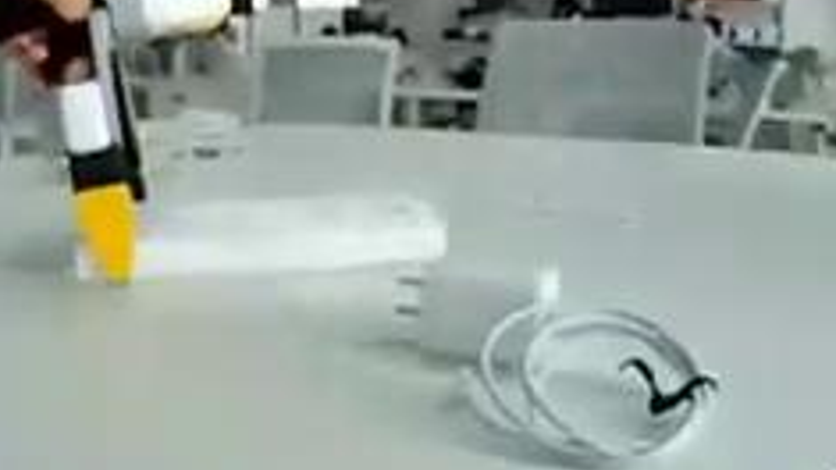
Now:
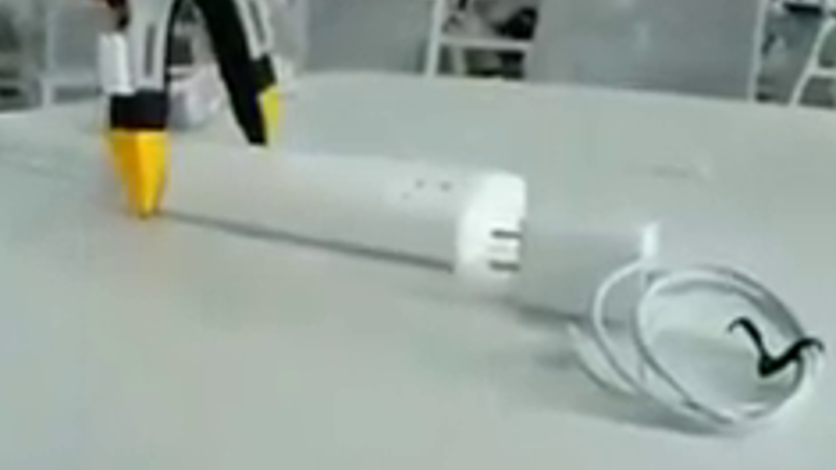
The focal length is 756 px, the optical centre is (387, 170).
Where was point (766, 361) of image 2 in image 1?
[658, 399]
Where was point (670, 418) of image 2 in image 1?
[558, 456]
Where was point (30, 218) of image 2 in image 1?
out of view
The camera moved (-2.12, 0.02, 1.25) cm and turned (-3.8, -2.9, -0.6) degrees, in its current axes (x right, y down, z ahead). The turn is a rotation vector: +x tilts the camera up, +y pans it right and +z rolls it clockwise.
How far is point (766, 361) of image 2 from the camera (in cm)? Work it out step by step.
In image 1: (658, 399)
Lens distortion: too large to triangulate
Depth ≈ 21.1 cm
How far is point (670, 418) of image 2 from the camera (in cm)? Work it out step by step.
In image 1: (558, 456)
Lens distortion: too large to triangulate
Depth ≈ 19.9 cm
